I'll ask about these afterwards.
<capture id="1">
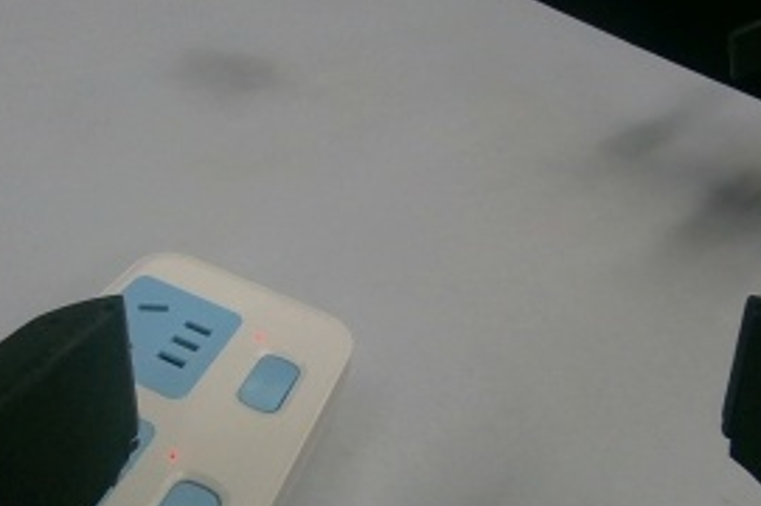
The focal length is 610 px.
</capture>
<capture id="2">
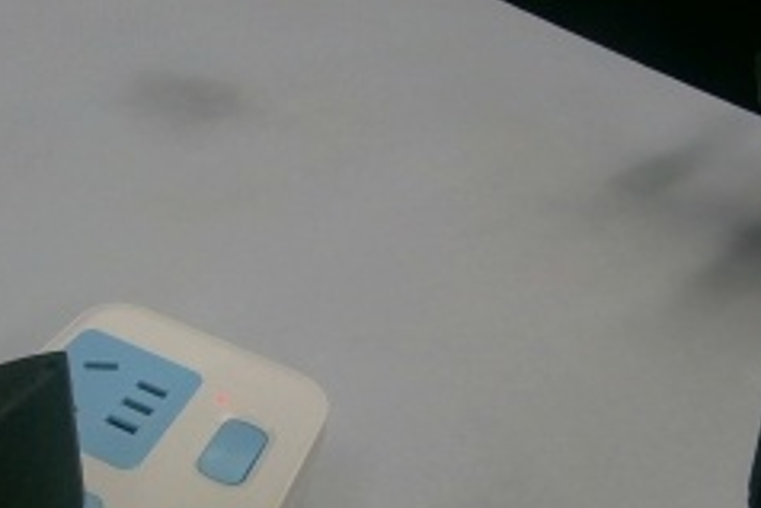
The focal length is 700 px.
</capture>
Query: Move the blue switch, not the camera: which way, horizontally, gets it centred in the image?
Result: right
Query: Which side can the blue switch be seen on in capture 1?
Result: left
